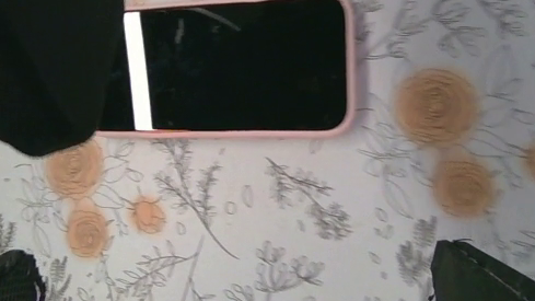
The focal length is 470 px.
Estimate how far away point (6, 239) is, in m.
0.285
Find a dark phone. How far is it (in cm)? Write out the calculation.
Pixel: (229, 67)
Opposite edges: (224, 3), (226, 130)
Apparent size = √((226 − 224)² + (130 − 3)²) = 127 px
Real size ≈ 6.9 cm
Distance from the camera = focal length × real size ÷ apparent size = 470 × 6.9 ÷ 127 = 25.5 cm
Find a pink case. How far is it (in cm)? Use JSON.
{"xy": [310, 135], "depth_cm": 23.5}
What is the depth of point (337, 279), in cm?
23.4
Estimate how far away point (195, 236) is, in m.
0.255
